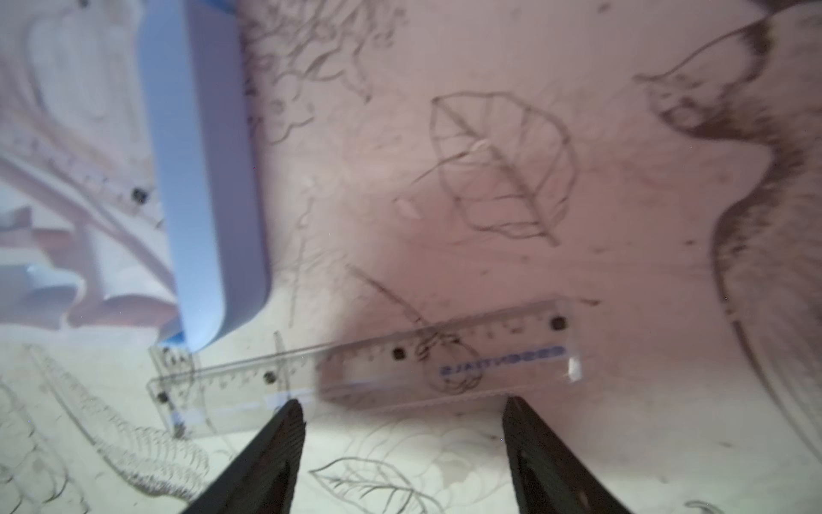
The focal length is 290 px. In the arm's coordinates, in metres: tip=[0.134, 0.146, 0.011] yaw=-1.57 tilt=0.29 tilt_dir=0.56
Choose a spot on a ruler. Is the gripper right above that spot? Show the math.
Ruler: at (501, 352)
Where the gripper would land: (408, 400)
Gap right in the image ≈ 0.030 m
Gap up in the image ≈ 0.020 m
Image right, in the arm's axes = (cos(yaw), sin(yaw)) = (cos(-1.57), sin(-1.57)) = (0.001, -1.000)
Image up, in the arm's axes = (-sin(yaw), cos(yaw)) = (1.000, 0.001)
Move = gap right × image right + gap up × image up = 0.030 × (0.001, -1.000) + 0.020 × (1.000, 0.001) = (0.020, -0.030) m
Goal = tip + move = (0.134, 0.146) + (0.020, -0.030) = (0.154, 0.116) m
Length of the move = √(0.020² + (-0.030)²) = 0.036 m
Lined up (within 0.02 m)? 0.036 ≥ 0.02, so no
